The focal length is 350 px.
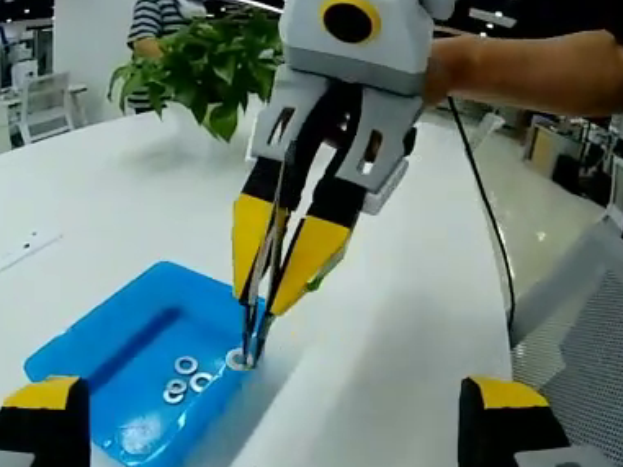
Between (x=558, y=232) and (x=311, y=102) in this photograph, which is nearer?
(x=311, y=102)

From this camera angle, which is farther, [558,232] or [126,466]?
[558,232]

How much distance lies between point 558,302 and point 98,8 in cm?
349.8

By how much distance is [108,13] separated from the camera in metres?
2.188

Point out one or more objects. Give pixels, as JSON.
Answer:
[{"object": "washer", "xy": [233, 360]}, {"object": "tweezers", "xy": [262, 293]}]

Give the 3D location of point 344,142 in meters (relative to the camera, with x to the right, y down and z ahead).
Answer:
(0.017, -0.046, 0.171)

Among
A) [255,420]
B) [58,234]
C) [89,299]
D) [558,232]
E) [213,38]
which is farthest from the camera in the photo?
[558,232]

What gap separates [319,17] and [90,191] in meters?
0.550

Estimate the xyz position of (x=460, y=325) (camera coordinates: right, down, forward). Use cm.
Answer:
(16.7, 10.2, 35.0)

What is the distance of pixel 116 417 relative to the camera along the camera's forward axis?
197 millimetres

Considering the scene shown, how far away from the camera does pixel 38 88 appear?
6.115ft

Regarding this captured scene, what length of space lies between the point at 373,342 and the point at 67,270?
0.349m

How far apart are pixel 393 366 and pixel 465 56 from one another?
267 millimetres

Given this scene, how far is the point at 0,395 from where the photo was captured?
0.560 ft

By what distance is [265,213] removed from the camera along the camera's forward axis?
0.156m

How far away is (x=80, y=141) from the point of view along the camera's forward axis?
2.590 ft

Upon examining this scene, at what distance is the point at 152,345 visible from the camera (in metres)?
0.266

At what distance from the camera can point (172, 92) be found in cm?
57.2
